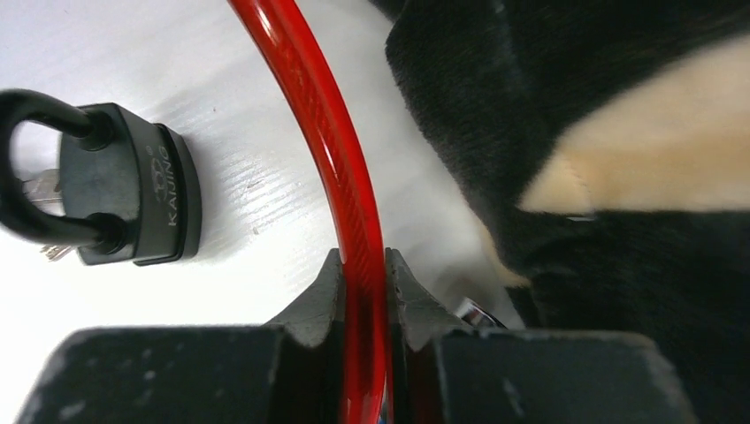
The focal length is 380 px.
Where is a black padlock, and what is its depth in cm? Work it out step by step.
Pixel: (128, 176)
Edge pixels: (99, 263), (101, 104)
Size in the image = √((101 - 99)² + (263 - 104)²) = 159 px
Real size ≈ 5.1 cm
Distance from the camera = focal length × real size / size in the image = 380 × 5.1 / 159 = 12.2 cm
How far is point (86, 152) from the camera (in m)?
0.121
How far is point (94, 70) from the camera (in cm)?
16.8
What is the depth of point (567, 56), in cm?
8.4
